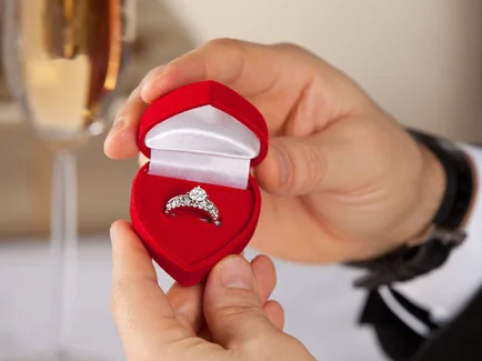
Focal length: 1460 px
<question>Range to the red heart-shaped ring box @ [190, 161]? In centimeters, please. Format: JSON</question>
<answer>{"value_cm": 51.1}</answer>
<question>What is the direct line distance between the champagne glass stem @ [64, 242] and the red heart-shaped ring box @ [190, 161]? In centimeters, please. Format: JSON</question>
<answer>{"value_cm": 21.3}</answer>
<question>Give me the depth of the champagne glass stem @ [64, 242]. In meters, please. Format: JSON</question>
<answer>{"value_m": 0.705}</answer>
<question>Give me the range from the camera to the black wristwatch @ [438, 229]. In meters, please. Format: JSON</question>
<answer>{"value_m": 0.734}</answer>
